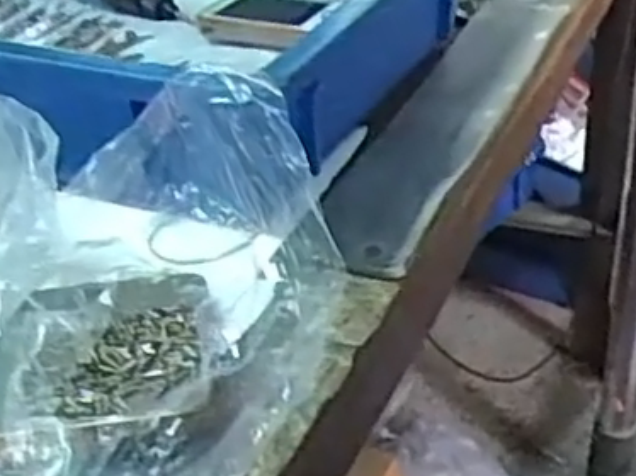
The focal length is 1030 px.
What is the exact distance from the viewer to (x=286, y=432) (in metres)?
0.347

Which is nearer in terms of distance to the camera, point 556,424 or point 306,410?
point 306,410

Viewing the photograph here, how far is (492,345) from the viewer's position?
1.519 meters

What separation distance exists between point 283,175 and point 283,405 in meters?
0.091

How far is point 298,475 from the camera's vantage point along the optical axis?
34.6 centimetres

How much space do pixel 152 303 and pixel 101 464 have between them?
3.75 inches

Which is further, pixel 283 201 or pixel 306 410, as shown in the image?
pixel 283 201

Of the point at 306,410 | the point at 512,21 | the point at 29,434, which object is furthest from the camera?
the point at 512,21

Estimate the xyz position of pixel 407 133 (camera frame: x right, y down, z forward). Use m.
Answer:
(0.047, -0.055, 0.542)

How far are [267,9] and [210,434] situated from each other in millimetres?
394

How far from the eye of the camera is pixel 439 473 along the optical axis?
1139 mm

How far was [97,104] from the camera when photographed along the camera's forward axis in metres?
0.453

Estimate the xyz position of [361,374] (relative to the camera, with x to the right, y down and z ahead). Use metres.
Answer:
(0.017, 0.052, 0.392)

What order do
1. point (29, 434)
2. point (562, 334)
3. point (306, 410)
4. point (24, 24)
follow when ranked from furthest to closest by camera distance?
1. point (562, 334)
2. point (24, 24)
3. point (306, 410)
4. point (29, 434)

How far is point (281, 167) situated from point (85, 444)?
0.132m

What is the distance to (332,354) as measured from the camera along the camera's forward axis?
38.6cm

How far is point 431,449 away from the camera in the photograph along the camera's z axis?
124.4 cm

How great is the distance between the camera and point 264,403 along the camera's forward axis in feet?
1.167

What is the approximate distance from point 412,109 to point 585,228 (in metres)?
0.823

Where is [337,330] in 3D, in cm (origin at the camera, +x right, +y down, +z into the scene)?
(0.8, 3.6, 39.9)

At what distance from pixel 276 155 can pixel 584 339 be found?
3.903 ft

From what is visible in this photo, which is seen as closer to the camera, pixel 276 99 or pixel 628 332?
pixel 276 99

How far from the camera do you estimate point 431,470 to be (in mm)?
1148
